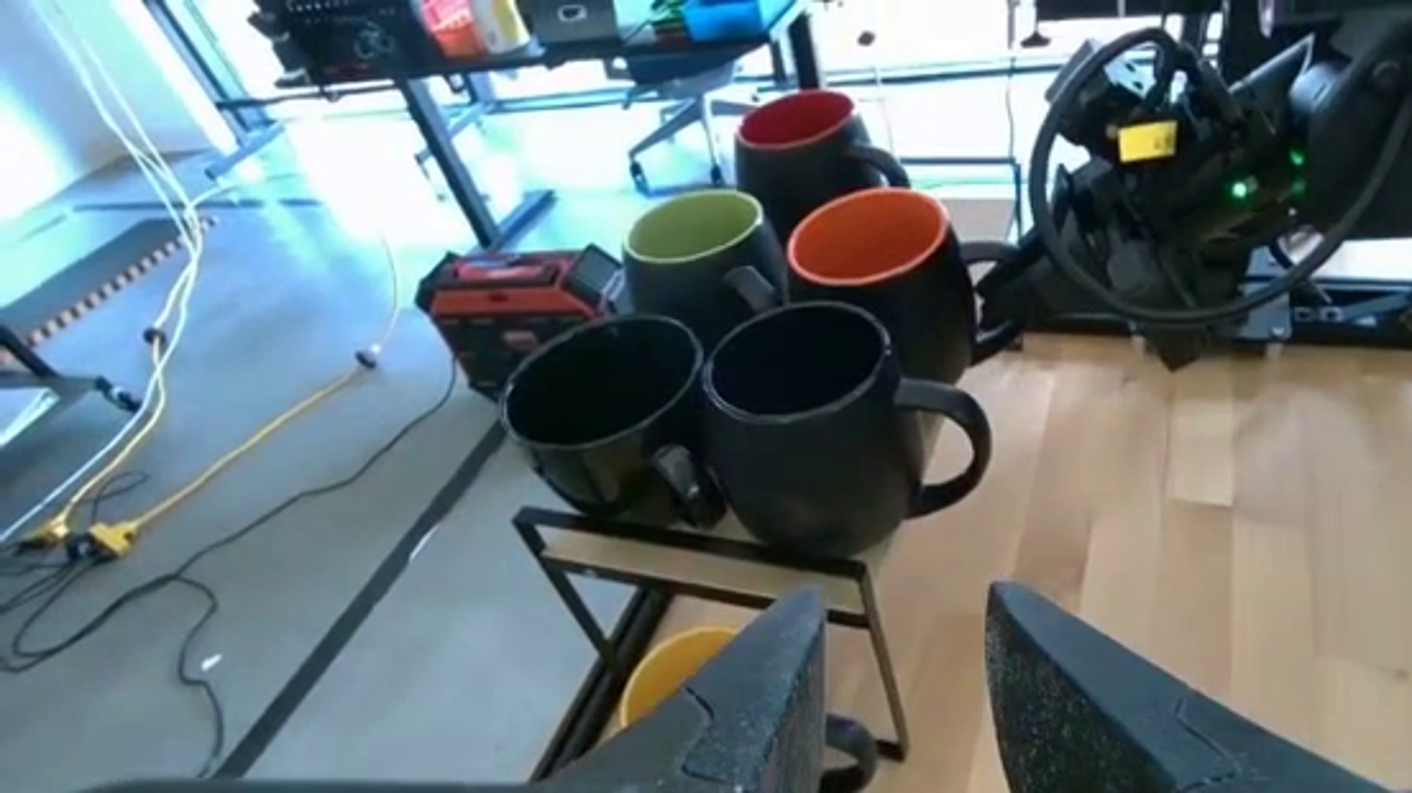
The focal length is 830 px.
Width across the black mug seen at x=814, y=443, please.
0.101 m
